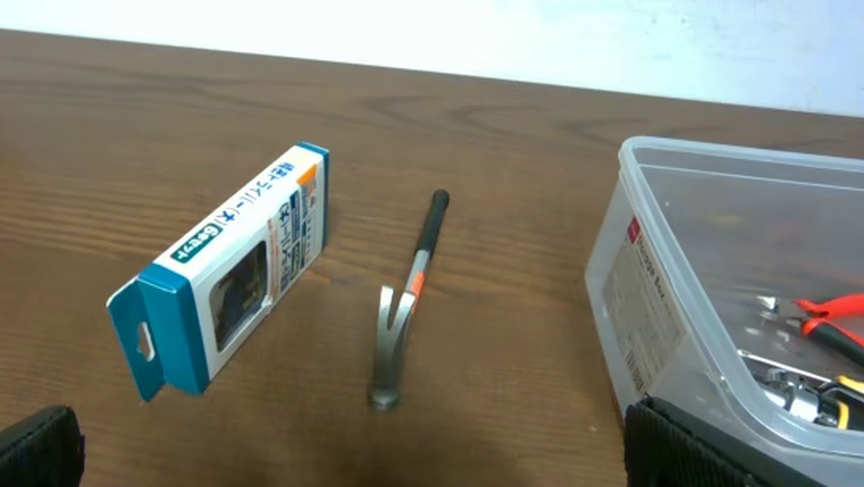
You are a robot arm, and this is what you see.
* **fingertips → the box at pixel [187, 310]:** 5.9 in
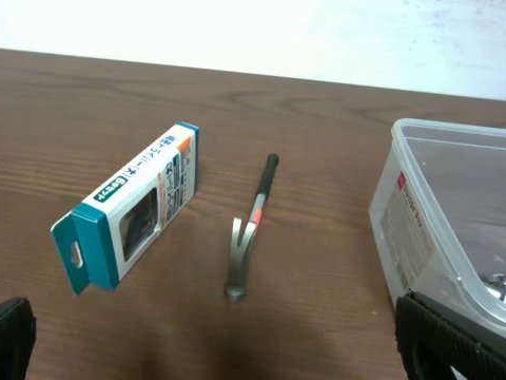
* **fingertips → the box at pixel [104, 233]:** 5.9 in
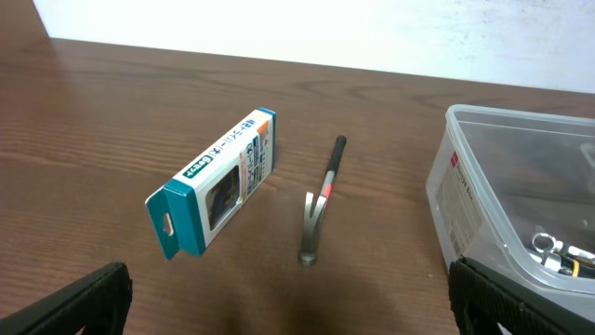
* **fingertips → the box at pixel [192, 206]:** 5.9 in
